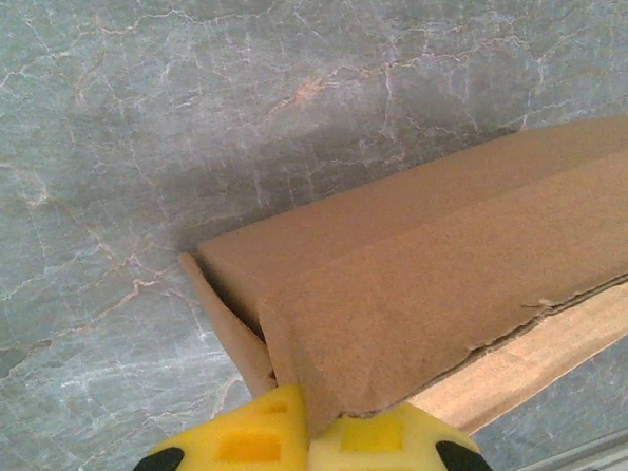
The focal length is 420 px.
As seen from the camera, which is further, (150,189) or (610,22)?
(610,22)

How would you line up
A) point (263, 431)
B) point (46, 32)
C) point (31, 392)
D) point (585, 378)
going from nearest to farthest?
point (263, 431), point (46, 32), point (31, 392), point (585, 378)

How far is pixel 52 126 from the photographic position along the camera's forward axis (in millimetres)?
203

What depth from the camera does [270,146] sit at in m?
0.254

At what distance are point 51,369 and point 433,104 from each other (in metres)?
0.297

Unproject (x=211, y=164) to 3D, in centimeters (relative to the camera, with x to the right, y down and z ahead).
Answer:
(-6.0, -4.1, 24.1)

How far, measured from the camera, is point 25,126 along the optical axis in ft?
0.652

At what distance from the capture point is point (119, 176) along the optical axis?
0.728ft

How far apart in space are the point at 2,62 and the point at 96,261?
0.104m

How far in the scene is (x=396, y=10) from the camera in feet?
0.887

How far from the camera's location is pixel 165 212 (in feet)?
0.774

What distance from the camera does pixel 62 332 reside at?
22.6cm

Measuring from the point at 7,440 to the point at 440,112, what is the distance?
13.50 inches

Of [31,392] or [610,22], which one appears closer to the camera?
[31,392]

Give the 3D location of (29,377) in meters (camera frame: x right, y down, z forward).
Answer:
(-0.158, 0.079, 0.224)

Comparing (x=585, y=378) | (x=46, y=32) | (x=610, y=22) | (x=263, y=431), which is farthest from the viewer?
(x=585, y=378)

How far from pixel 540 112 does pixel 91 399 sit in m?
0.393

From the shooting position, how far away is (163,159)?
229mm

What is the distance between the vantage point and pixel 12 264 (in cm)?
20.9

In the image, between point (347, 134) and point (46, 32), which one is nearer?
point (46, 32)

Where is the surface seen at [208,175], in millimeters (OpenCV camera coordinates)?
(-62, -35, 242)

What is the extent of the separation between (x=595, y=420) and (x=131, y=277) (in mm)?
560

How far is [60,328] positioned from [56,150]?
0.097 m
